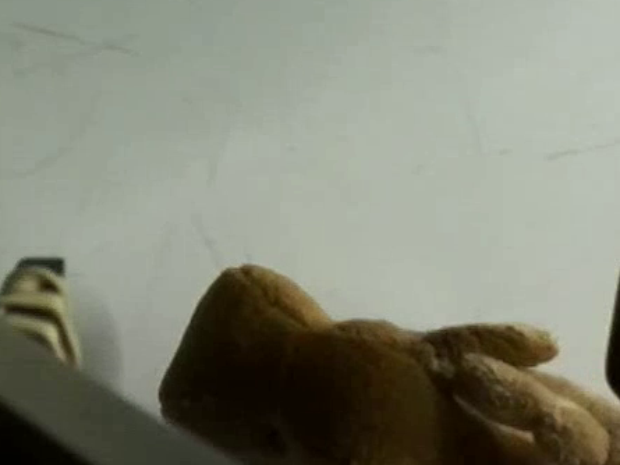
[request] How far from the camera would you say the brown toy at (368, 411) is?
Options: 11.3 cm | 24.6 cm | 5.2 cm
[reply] 24.6 cm
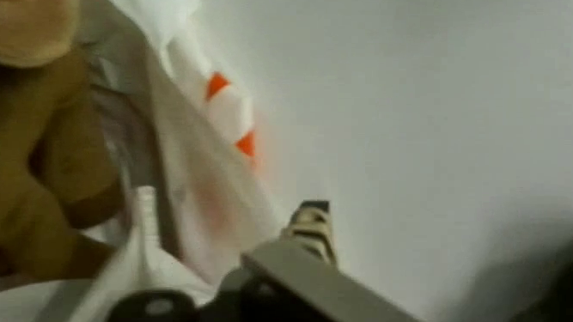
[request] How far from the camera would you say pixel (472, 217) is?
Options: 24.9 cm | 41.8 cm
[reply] 24.9 cm
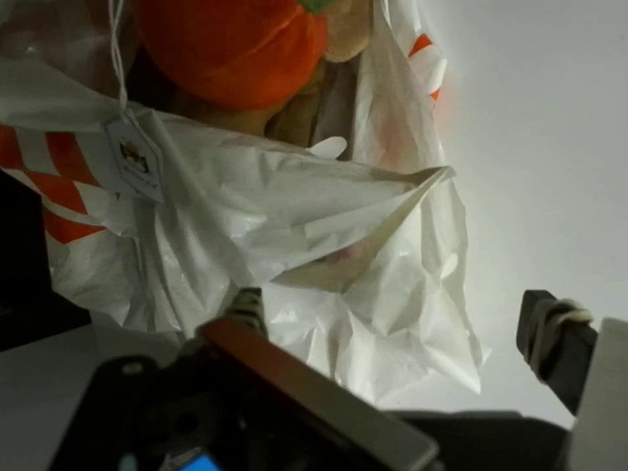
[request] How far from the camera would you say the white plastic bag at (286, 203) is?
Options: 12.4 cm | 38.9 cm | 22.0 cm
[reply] 22.0 cm
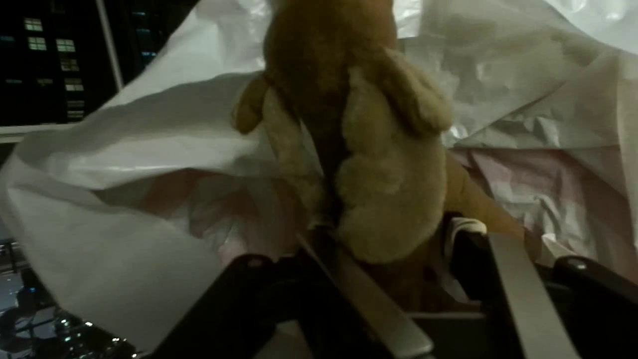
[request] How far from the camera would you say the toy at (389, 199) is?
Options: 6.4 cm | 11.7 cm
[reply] 11.7 cm
